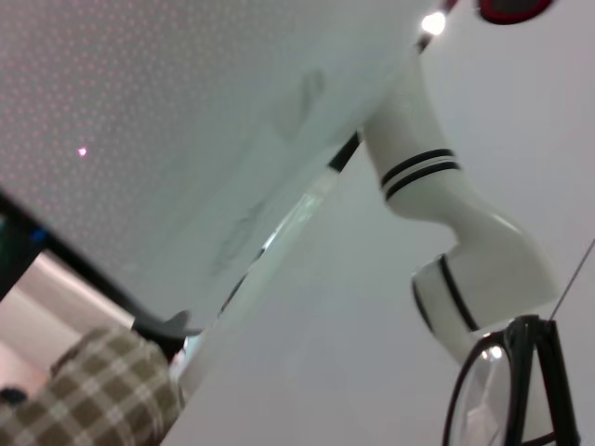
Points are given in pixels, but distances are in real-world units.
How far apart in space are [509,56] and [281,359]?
0.609 m

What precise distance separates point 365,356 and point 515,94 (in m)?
0.480

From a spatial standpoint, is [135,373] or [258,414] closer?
[258,414]

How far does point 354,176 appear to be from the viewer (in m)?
0.892

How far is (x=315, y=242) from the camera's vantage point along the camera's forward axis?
33.85 inches

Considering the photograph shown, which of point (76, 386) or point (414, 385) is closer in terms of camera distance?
point (414, 385)

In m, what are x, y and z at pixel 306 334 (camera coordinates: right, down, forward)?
(0.004, 0.158, 0.811)

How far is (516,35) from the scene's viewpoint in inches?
37.08

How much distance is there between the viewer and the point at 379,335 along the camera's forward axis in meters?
0.800

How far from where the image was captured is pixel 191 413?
0.785m

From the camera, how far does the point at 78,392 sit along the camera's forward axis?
41.83 inches

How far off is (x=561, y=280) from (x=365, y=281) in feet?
0.902

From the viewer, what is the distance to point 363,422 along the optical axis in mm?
762

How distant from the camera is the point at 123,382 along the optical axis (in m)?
1.073

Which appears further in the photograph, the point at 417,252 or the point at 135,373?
the point at 135,373

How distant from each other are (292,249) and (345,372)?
0.644 ft

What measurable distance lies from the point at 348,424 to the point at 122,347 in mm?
555

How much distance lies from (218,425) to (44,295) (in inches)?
51.18

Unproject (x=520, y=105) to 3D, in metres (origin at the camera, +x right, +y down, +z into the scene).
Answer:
(0.342, -0.189, 0.898)

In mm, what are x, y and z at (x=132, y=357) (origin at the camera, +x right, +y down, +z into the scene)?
(-335, 260, 1110)

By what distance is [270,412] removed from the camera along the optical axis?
2.547ft
